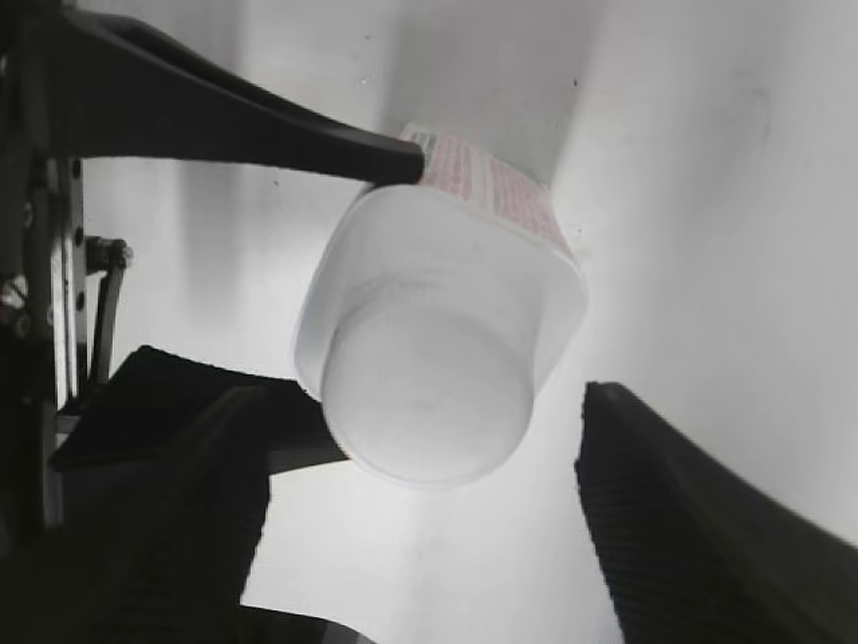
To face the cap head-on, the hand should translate 0.001 m to the right and 0.011 m up.
